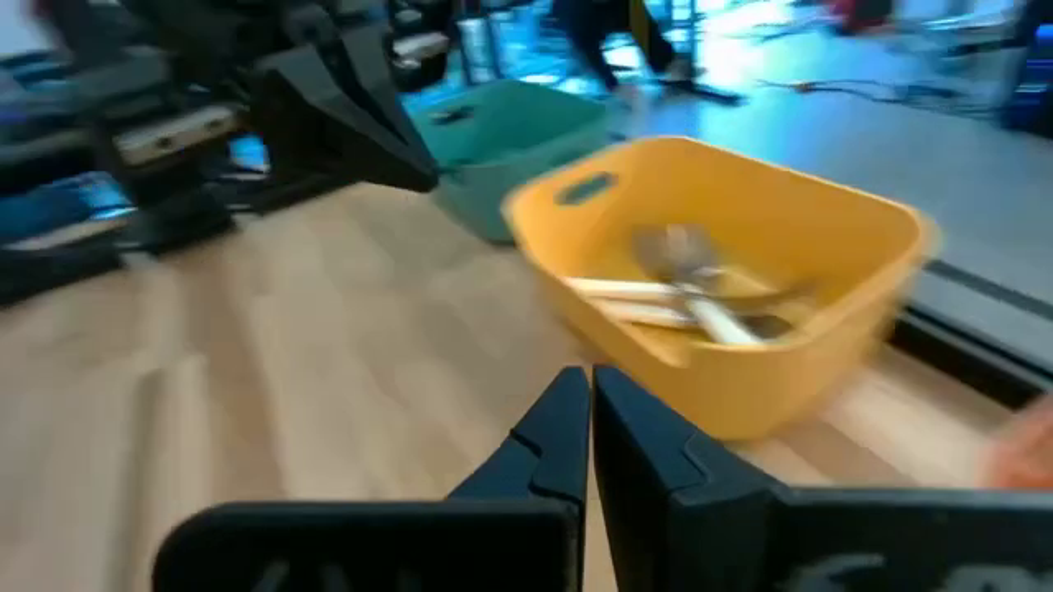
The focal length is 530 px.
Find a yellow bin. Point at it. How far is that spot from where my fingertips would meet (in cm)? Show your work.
Where the fingertips would meet: at (587, 388), depth: about 10.9 cm
Yellow bin: at (798, 229), depth: about 30.8 cm
Ahead = object depth - fingertip depth = 30.8 - 10.9 = 19.9 cm
Right of the fingertips: about 14.2 cm
Down from the fingertips: about -5.8 cm
Total distance = sqrt(ahead^2 + right^2 + down^2) = sqrt(19.9^2 + 14.2^2 + (-5.8)^2) = 25.1 cm
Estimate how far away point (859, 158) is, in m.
2.189
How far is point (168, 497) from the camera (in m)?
0.291
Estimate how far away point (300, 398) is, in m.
0.339
